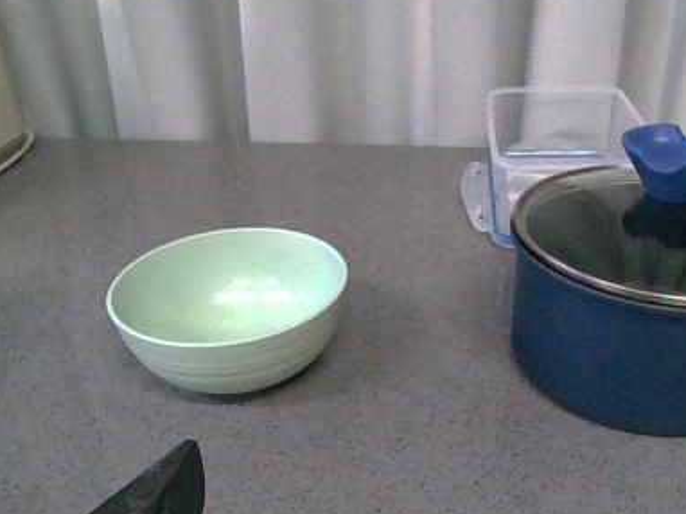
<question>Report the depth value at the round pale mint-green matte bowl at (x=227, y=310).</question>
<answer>~46.4 cm</answer>
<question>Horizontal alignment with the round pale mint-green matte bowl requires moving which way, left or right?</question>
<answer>left</answer>
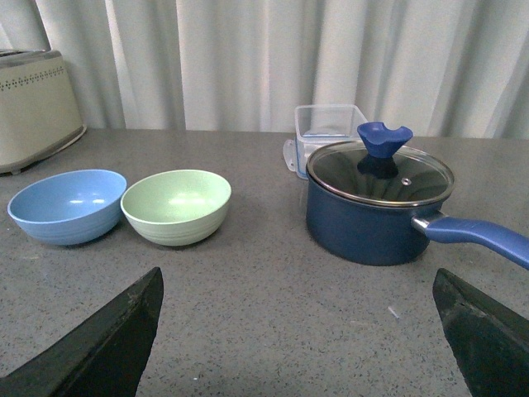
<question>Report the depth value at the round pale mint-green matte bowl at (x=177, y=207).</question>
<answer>~46.5 cm</answer>
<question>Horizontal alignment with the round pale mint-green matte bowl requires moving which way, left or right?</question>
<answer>left</answer>
